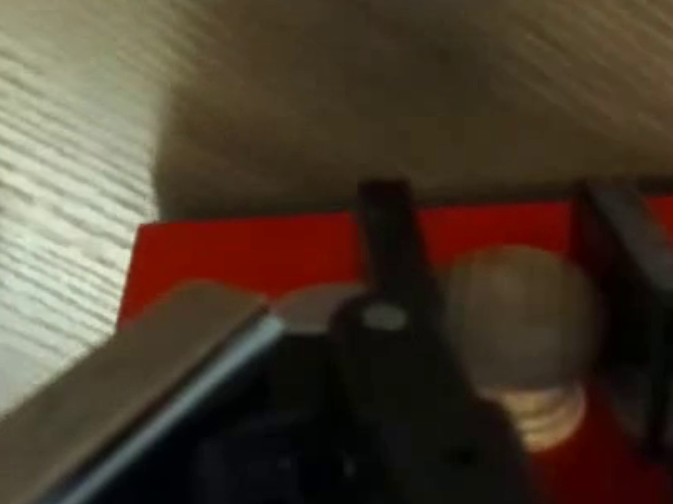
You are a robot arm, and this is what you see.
Q: How far is the round wooden knob at column 521, row 316 to the drawer at column 239, row 252 in cm?
A: Roughly 5.2 centimeters in a straight line.
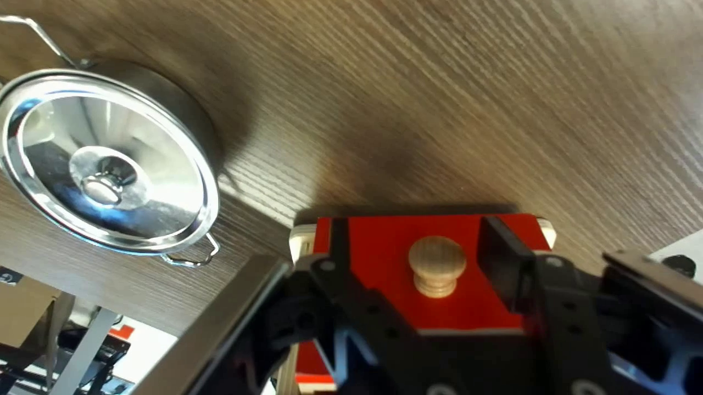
Q: How far is the round wooden knob at column 436, row 260 to the lidded metal pot at column 109, row 165 in cm?
A: Roughly 15.3 centimeters in a straight line.
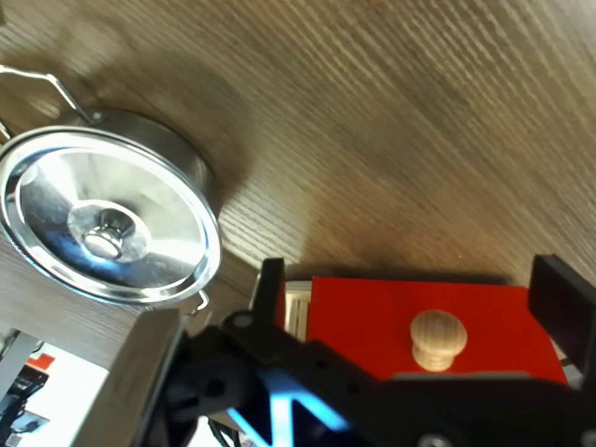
Q: How far is the lidded pot at column 107, row 214 to the drawer at column 380, row 323 in cm?
A: Roughly 13.7 centimeters in a straight line.
